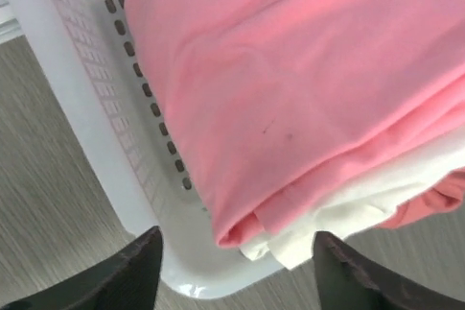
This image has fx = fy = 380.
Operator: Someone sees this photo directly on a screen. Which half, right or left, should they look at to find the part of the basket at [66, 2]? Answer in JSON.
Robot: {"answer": "left"}
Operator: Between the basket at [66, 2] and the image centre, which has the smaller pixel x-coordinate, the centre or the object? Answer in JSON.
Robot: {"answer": "the object"}
